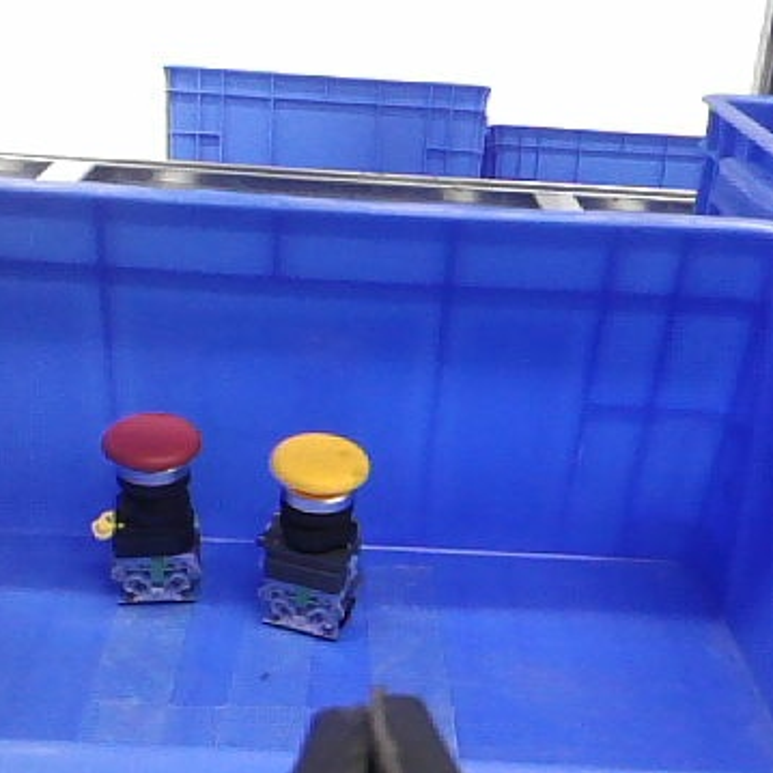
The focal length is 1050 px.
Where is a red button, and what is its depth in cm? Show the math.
Pixel: (153, 446)
Edge pixels: (102, 442), (201, 442)
Size in the image = 201 − 102 = 99 px
True size ≈ 3.8 cm
Distance from the camera = focal length × true size / size in the image = 1050 × 3.8 / 99 = 40.3 cm
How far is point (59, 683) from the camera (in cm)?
39.2
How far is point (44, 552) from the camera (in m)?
0.461
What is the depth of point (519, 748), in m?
0.377
